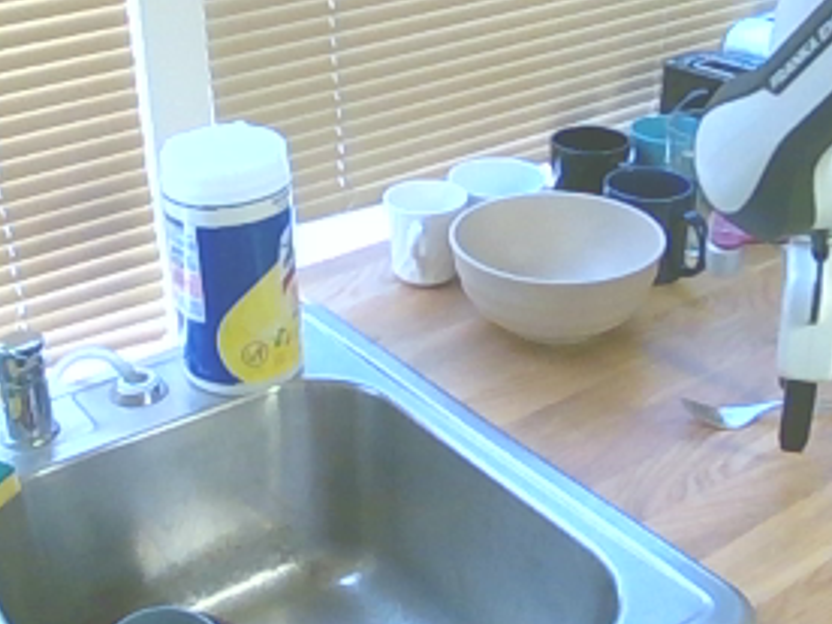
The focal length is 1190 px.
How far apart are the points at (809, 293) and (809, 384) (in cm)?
10.2
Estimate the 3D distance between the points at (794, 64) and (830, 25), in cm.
3.4
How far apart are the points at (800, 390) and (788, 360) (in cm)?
6.7
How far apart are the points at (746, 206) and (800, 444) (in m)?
0.280
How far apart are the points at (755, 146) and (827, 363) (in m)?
0.199
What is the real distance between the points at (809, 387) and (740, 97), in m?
0.269
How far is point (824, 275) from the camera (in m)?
0.773
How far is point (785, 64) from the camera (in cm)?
63.7
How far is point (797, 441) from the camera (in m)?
0.871
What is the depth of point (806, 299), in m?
0.772
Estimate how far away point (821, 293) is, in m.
0.766
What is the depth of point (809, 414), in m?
0.851
